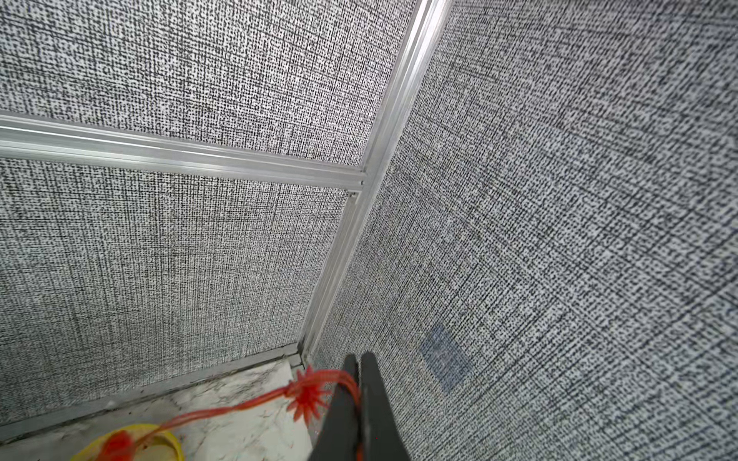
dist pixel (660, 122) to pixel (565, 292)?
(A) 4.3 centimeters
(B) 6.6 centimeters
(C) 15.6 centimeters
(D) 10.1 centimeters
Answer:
C
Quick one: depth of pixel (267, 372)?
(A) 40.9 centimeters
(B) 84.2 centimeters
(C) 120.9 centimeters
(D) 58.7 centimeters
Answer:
D
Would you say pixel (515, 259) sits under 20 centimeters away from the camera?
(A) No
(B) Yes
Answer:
A
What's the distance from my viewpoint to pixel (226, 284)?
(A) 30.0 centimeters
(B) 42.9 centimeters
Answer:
B
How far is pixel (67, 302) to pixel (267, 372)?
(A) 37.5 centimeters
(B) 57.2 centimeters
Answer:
A
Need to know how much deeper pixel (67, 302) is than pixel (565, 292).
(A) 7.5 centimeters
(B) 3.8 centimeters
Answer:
A
